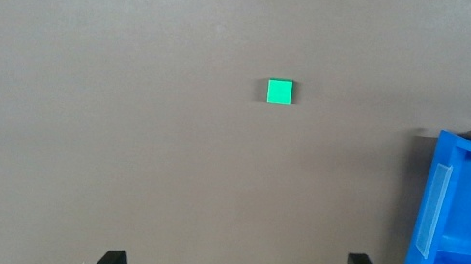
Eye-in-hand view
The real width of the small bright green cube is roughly 3.7 cm.
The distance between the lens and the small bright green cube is 56.7 cm.
